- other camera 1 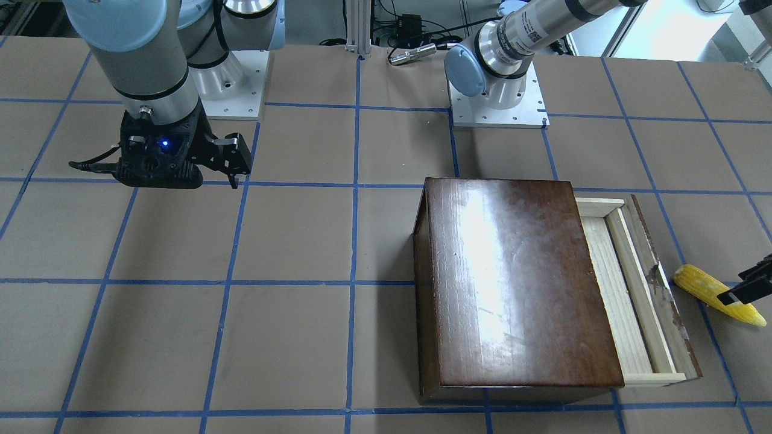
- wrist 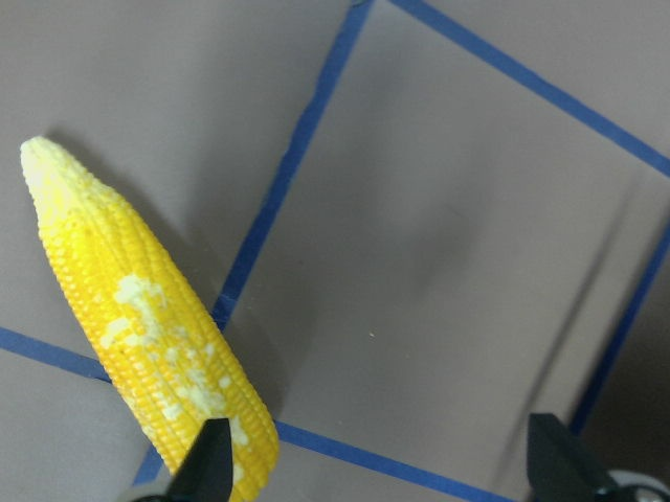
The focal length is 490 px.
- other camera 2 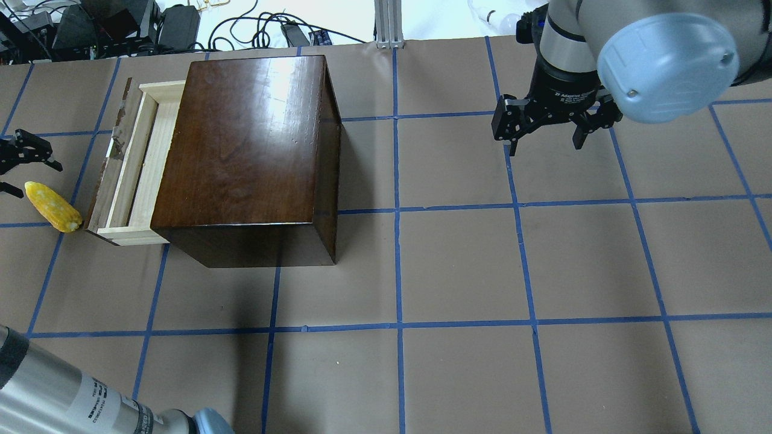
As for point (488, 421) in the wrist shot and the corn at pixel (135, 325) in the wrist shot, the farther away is point (488, 421) in the wrist shot.
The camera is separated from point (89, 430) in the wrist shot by 24 cm.
